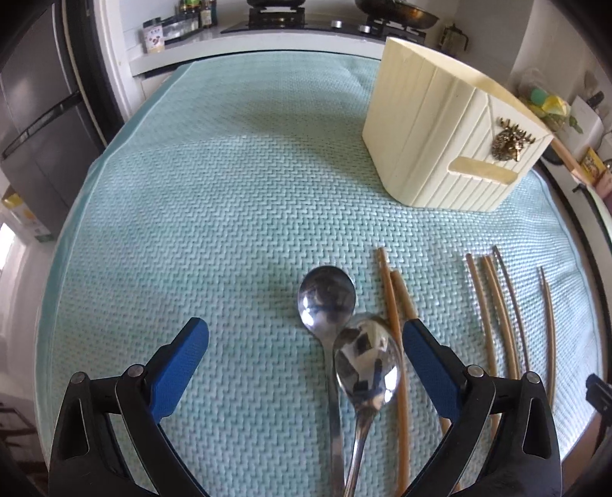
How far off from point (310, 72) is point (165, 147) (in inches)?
12.17

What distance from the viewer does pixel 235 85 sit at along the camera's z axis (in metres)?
0.318

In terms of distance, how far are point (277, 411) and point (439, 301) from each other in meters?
0.136

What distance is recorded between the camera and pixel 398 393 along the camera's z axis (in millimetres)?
120

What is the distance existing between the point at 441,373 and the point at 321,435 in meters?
0.085

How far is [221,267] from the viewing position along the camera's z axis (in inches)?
6.22

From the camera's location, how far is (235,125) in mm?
246

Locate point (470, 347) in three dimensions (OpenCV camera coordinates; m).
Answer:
(0.124, 0.074, 0.136)

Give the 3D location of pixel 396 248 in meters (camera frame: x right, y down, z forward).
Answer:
(0.070, 0.000, 0.177)

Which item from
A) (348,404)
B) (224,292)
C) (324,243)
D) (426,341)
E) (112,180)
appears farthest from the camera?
(112,180)

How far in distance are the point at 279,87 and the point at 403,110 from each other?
25.1 centimetres

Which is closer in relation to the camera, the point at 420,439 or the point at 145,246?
the point at 420,439

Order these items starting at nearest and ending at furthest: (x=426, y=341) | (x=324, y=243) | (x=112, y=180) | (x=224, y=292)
(x=426, y=341) → (x=224, y=292) → (x=324, y=243) → (x=112, y=180)

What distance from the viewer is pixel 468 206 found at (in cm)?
19.9

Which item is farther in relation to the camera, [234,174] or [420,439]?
[234,174]

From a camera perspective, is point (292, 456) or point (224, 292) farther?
point (224, 292)

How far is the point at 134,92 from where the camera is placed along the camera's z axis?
1.385 feet

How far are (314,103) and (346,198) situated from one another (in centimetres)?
18.6

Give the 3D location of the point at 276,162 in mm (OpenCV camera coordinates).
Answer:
(-28, -82, 215)

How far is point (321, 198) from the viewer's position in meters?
0.196

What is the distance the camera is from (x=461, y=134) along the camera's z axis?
124 millimetres

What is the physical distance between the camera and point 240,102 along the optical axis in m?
0.280

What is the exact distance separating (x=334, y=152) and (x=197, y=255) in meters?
0.165
